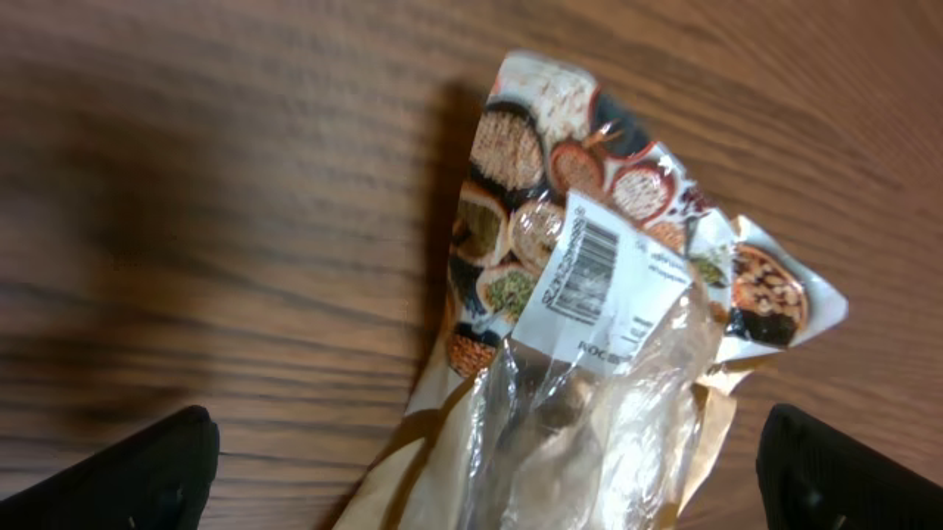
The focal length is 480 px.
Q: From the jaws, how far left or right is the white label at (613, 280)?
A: Around 37 millimeters to the right.
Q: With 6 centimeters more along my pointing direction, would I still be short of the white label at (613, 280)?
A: no
